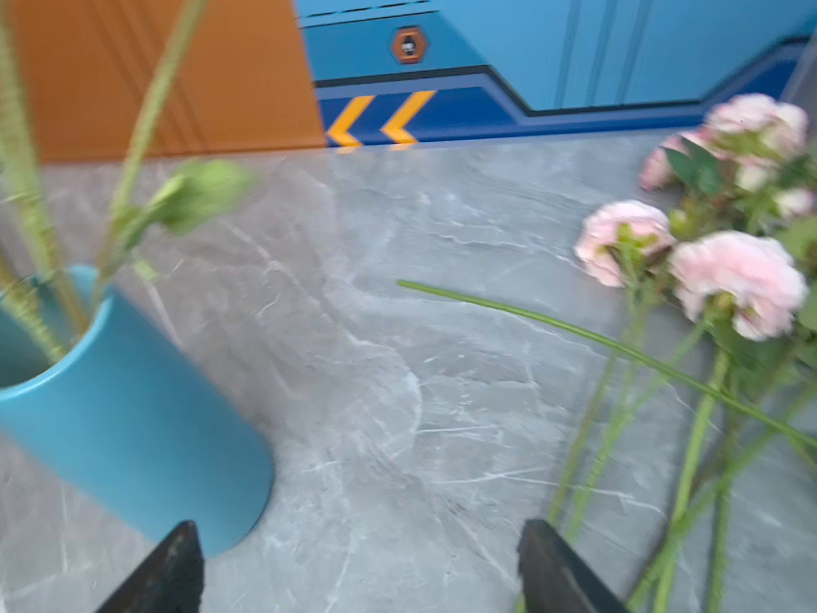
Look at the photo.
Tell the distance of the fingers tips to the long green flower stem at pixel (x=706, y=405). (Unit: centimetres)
35.4 centimetres

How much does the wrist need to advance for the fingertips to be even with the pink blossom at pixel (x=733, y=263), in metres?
0.223 metres

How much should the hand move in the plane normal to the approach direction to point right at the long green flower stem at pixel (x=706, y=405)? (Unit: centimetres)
Right 26.3 centimetres, then down 13.4 centimetres

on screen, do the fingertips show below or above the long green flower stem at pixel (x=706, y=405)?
Below

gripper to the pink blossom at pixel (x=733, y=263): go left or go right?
Right

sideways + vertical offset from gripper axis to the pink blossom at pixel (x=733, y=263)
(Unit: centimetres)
Right 26.7 centimetres, then down 3.7 centimetres

